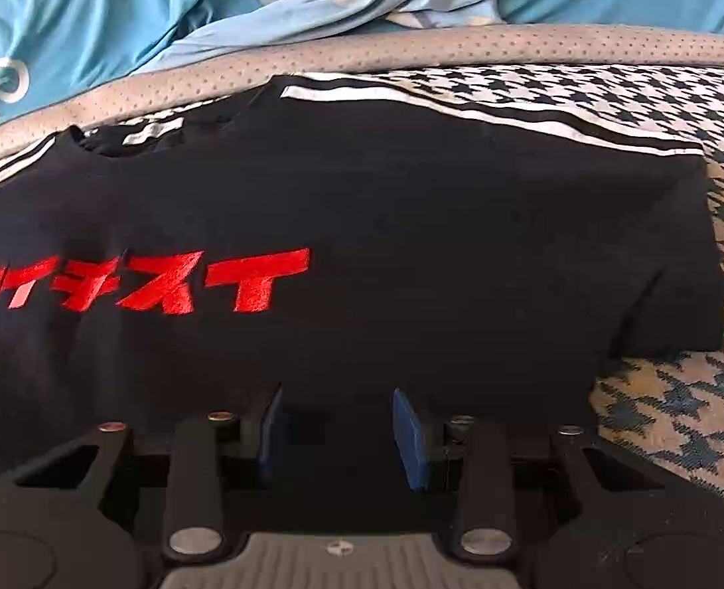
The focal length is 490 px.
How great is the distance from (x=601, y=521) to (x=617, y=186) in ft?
0.627

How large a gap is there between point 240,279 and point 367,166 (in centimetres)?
8.1

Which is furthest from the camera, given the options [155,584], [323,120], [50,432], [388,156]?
[323,120]

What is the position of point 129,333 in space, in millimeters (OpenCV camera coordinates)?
(-99, 17, 195)

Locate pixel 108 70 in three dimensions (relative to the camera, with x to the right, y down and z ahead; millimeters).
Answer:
(-203, -180, 332)

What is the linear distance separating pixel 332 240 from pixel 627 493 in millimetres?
163

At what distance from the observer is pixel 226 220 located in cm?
22.5

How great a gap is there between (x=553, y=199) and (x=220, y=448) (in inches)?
7.03

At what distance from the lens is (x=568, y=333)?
6.51 inches

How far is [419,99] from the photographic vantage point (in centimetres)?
26.7

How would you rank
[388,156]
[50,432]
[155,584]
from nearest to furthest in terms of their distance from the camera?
[155,584] → [50,432] → [388,156]

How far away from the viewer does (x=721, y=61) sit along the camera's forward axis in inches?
12.09

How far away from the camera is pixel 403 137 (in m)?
0.242

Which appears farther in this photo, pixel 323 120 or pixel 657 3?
pixel 657 3

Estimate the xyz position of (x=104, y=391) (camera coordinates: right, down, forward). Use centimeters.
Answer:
(-10.3, 4.0, 17.7)

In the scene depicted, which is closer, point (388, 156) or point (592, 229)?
point (592, 229)

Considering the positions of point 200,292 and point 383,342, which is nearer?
point 383,342

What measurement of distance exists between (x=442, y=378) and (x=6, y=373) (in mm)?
193

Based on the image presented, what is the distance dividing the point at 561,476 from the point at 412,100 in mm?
238

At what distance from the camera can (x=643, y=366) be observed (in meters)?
0.166

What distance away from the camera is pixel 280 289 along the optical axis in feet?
0.658

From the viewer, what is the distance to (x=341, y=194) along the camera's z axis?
222 millimetres

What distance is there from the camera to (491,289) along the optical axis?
181 mm
